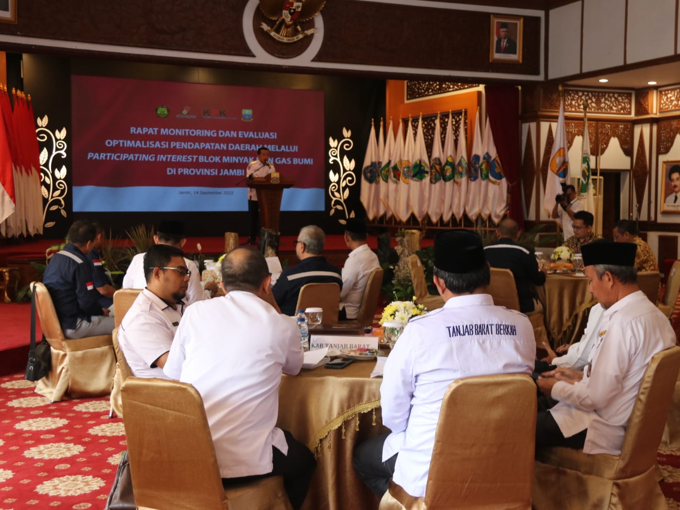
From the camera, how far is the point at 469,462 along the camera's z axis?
7.90ft

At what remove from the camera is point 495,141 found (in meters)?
12.1

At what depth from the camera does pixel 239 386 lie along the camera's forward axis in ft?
8.54

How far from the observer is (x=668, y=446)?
445 centimetres

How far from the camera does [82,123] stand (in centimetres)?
1243

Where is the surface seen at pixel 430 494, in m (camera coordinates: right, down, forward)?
(0.30, 0.80, 2.43)

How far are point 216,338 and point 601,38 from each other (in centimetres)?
1012

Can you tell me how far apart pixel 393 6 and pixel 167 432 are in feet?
31.5

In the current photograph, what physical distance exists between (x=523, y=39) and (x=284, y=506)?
34.4ft

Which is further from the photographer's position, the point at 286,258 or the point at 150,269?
the point at 286,258

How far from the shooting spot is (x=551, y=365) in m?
3.64

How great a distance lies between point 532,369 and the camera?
260 cm

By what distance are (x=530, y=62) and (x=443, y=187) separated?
249 cm

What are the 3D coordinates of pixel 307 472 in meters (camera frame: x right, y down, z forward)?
(-0.13, 0.88, 2.95)

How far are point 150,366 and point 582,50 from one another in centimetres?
987

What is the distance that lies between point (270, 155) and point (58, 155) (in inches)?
146

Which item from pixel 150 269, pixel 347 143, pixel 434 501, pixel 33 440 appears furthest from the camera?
pixel 347 143

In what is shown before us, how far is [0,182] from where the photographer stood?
815cm

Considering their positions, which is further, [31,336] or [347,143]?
[347,143]

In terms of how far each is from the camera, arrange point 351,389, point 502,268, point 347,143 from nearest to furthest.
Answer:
point 351,389 < point 502,268 < point 347,143

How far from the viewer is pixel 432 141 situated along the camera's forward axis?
1365cm

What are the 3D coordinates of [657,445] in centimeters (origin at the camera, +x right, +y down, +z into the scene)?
(131, 79, 299)

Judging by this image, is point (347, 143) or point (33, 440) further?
point (347, 143)
